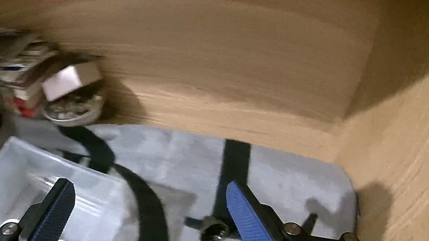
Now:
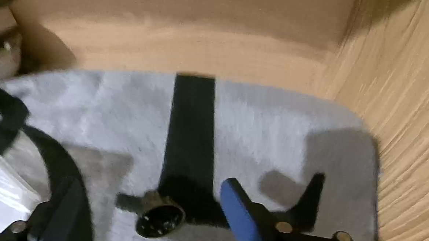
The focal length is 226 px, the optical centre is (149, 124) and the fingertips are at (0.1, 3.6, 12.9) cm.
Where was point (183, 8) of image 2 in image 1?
[235, 89]
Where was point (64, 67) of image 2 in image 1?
[139, 121]
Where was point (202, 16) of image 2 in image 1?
[248, 95]
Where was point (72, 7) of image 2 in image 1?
[152, 76]
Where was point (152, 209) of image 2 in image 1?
[208, 227]
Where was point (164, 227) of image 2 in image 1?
[213, 238]
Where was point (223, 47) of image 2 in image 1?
[259, 120]
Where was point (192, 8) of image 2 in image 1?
[241, 89]
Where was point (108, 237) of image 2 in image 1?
out of view
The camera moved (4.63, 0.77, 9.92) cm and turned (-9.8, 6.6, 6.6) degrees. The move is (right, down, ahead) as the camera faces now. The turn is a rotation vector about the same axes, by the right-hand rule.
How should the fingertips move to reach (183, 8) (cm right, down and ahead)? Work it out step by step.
Same point in image 1: (235, 89)
Lens distortion: too large to triangulate
Depth ≈ 22.9 cm
Right of the camera ≈ 3.8 cm
Down from the camera ≈ -13.1 cm
From the fingertips = (right, down, depth) - fingertips = (3.8, -13.1, 22.9) - (0.1, 3.6, 12.9) = (3.7, -16.7, 10.0) cm
If I closed now, would that point be between the fingertips? no
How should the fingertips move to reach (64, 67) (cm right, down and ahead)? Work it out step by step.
Same point in image 1: (139, 121)
Lens distortion: too large to triangulate
Depth ≈ 30.9 cm
Right of the camera ≈ -12.4 cm
Down from the camera ≈ -8.4 cm
From the fingertips = (right, down, depth) - fingertips = (-12.4, -8.4, 30.9) - (0.1, 3.6, 12.9) = (-12.5, -12.0, 18.0) cm
If I closed now, would that point be between the fingertips? no
